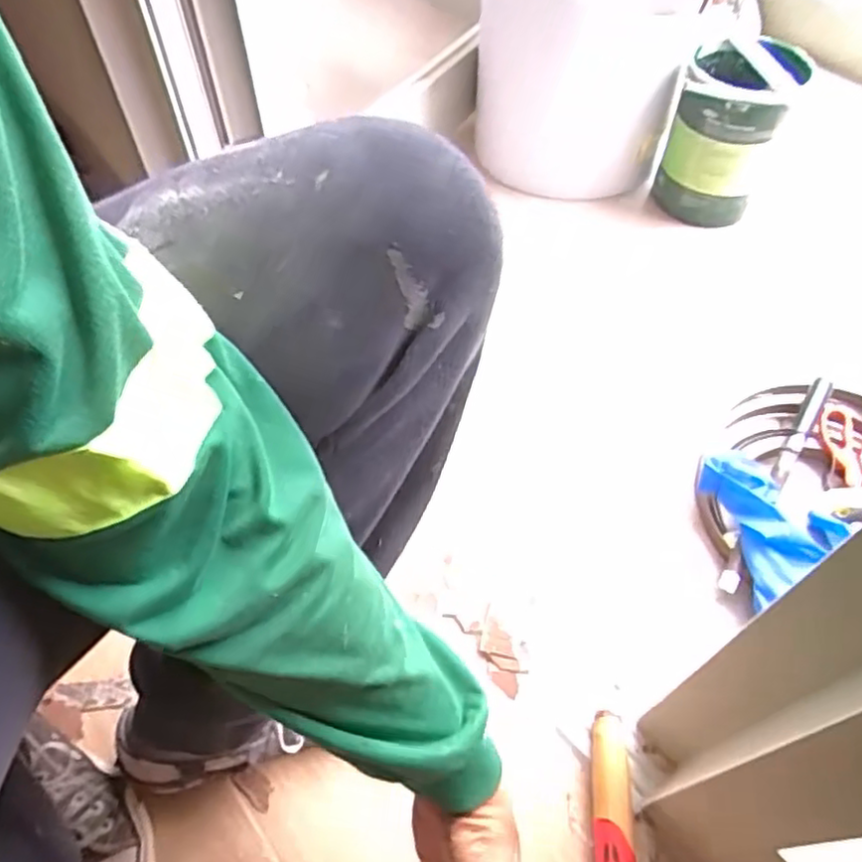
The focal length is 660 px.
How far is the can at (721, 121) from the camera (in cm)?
94.1
